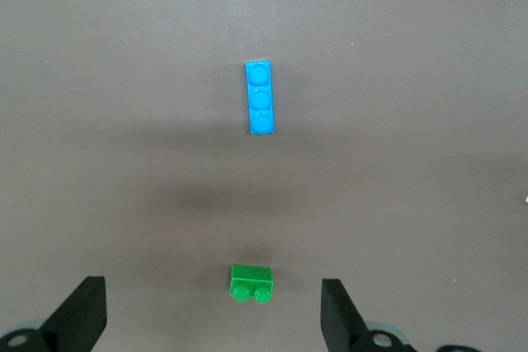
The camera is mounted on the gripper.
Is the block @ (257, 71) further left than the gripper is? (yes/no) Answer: No.
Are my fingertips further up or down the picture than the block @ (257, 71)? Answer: Down.
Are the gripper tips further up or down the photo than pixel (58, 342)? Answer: Up.
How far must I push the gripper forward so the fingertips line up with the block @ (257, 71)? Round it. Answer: About 31 cm.
